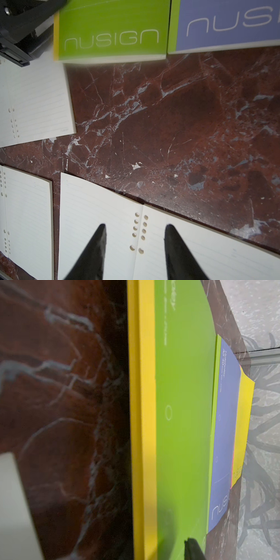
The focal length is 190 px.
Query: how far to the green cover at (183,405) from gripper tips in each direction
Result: Right by 1 cm; up by 5 cm; forward by 5 cm
